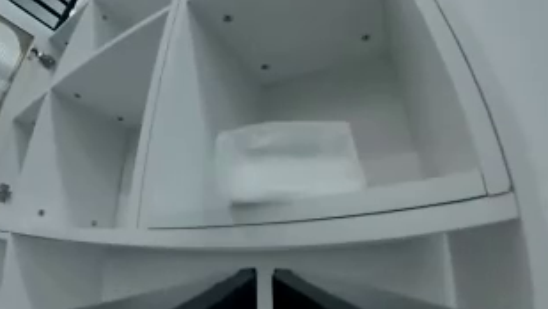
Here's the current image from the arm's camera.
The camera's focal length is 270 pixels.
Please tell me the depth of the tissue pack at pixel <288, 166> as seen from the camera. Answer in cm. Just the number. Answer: 19.3
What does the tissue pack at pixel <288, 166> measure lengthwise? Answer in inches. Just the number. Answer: 4.3
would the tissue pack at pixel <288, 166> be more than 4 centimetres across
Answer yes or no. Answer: Yes.
